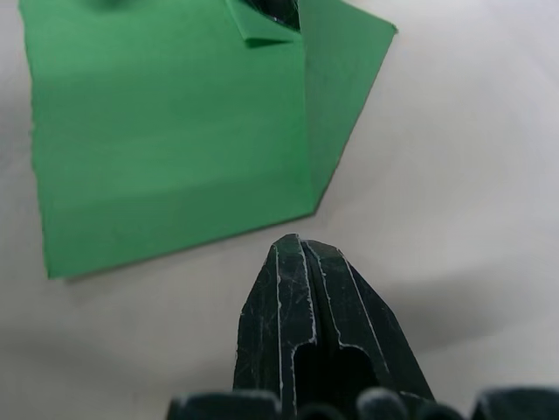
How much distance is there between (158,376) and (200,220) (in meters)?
0.046

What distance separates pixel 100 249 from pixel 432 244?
106mm

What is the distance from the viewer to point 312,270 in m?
0.074

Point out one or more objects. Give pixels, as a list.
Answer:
- paper (167,131)

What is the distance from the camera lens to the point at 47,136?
116 millimetres

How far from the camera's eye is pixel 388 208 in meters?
0.118

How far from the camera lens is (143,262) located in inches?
4.06

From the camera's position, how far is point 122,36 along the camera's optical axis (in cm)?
13.6

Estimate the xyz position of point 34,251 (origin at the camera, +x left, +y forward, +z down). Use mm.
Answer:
(74, 101, 13)

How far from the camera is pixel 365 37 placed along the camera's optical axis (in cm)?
14.9

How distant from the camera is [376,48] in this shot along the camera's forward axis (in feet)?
0.487

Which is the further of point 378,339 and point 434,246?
point 434,246

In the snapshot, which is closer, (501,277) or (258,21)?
(501,277)

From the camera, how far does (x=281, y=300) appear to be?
0.211 ft

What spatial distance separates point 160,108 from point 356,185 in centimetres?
7.6

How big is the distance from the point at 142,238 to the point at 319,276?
6.1 centimetres

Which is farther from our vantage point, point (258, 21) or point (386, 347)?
point (258, 21)

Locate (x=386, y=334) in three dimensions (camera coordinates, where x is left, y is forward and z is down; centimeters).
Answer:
(-1.9, 6.2, 2.3)
